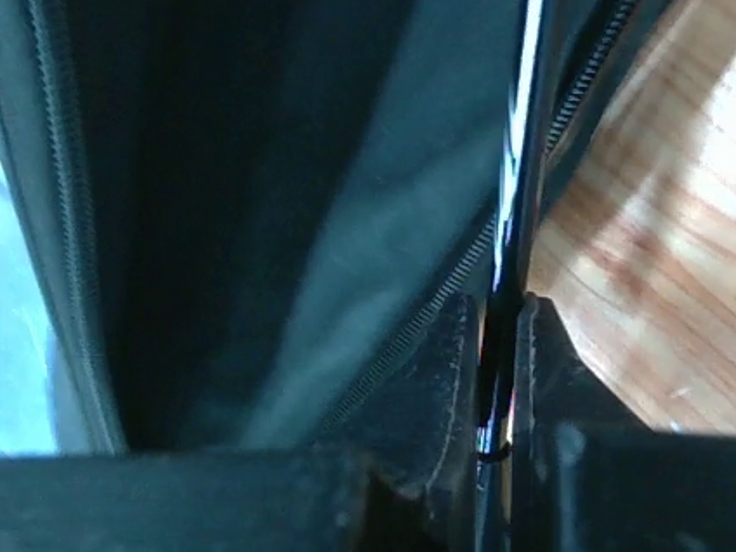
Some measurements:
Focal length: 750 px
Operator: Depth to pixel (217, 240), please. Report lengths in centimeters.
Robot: Its depth is about 21.0 cm.
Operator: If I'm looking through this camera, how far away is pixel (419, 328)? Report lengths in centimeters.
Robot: Approximately 18.6 cm.
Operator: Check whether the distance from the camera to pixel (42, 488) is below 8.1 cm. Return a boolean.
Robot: true
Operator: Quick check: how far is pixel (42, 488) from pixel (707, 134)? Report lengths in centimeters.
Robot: Best guess: 11.9 cm.
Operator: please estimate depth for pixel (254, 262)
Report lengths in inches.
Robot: It's about 8.4 in away.
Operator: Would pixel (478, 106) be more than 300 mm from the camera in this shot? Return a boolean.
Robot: false
